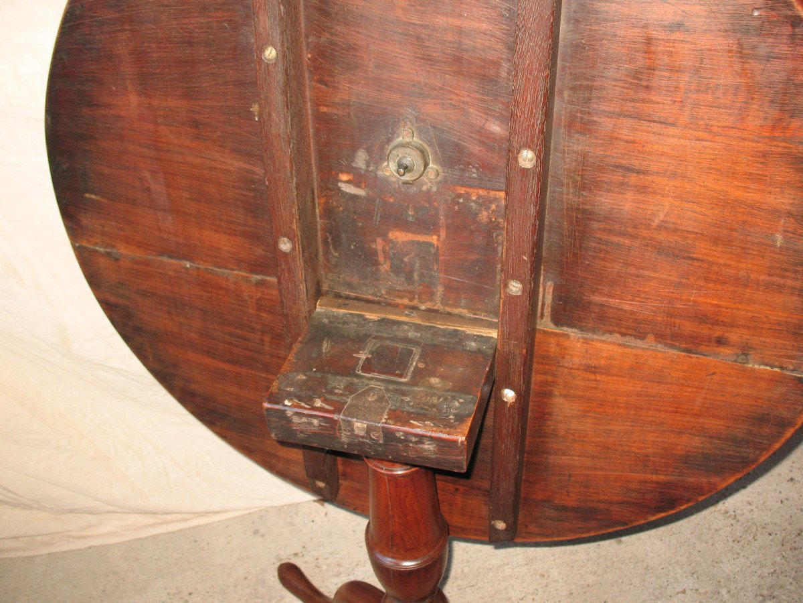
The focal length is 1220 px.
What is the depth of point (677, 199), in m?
1.098
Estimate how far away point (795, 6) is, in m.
0.999
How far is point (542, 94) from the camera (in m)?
1.051
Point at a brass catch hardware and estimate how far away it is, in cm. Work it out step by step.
Pixel: (409, 158)
Opposite edges: (395, 140), (430, 179)
Apparent size = sqrt((430 - 395)^2 + (179 - 140)^2) = 52 px
Physical size ≈ 5.0 cm
Distance = focal length * physical size / apparent size = 1220 * 5.0 / 52 = 117.3 cm
